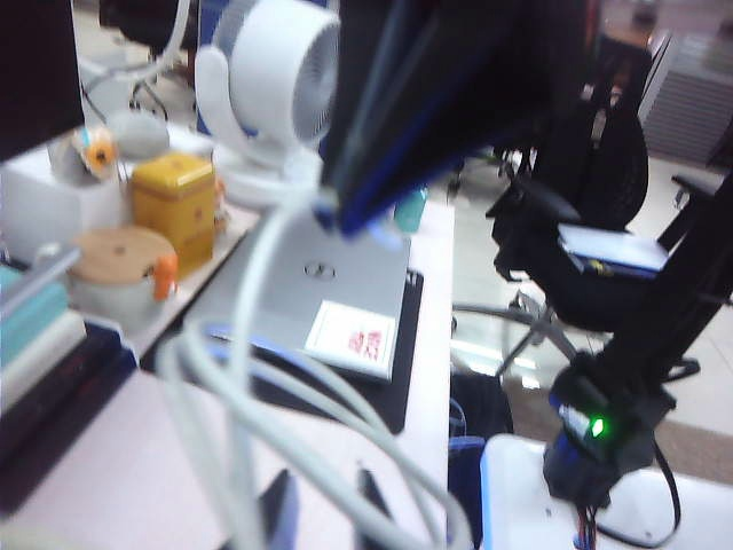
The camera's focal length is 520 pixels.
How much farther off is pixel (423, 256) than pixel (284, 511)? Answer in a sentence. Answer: Compared with pixel (284, 511), pixel (423, 256) is farther from the lens by 73.1 cm.
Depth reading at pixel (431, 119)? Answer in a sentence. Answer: Relative to the camera, pixel (431, 119) sits at a depth of 13.6 cm.
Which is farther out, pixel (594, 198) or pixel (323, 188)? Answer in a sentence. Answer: Ranking pixel (594, 198) and pixel (323, 188) by depth, the farther comes out as pixel (594, 198).
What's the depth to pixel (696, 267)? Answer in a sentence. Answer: Pixel (696, 267) appears at a camera distance of 36.9 cm.
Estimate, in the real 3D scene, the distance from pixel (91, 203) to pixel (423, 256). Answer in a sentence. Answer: A string stretched from pixel (91, 203) to pixel (423, 256) would measure 46.3 cm.
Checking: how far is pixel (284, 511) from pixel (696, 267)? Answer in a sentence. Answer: A straight line from pixel (284, 511) to pixel (696, 267) would be 37.4 cm long.
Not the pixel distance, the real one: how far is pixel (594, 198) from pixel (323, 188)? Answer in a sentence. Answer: The segment joining pixel (594, 198) and pixel (323, 188) has a length of 182.8 cm.
